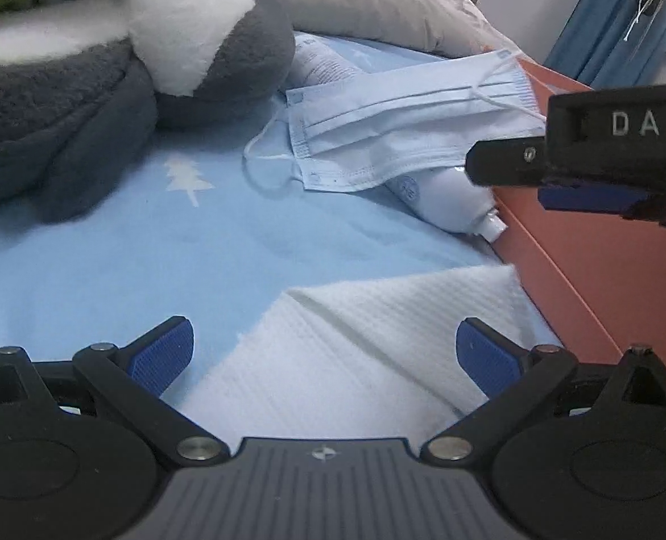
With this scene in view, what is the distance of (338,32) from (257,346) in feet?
1.509

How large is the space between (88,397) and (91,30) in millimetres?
184

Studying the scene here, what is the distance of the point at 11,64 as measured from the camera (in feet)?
0.426

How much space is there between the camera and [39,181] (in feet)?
0.549

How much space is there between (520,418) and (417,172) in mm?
221

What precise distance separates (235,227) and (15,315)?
124mm

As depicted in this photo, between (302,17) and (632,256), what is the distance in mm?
442

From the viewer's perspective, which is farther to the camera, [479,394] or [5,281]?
[479,394]

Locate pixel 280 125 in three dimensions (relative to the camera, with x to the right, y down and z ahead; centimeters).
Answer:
(-3.9, -10.7, 30.4)

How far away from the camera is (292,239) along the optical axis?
0.772 feet

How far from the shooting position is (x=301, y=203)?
258 millimetres

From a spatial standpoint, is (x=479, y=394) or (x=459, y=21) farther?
(x=459, y=21)

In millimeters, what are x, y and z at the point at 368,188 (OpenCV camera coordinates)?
(23, -54, 279)

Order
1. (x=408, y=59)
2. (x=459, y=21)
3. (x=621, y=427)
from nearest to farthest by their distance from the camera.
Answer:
(x=621, y=427) → (x=408, y=59) → (x=459, y=21)

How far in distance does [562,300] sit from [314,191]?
6.98 inches

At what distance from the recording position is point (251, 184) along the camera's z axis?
25.2 cm

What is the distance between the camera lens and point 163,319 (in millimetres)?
173

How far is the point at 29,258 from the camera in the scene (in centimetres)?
16.1

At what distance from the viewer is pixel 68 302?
157 mm

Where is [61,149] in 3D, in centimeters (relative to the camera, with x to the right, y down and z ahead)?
(-12.9, -5.4, 16.6)

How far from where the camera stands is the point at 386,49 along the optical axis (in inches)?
20.48

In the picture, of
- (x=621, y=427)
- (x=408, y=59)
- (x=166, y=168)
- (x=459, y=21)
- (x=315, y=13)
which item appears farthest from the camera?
(x=459, y=21)

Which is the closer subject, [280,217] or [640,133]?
[640,133]
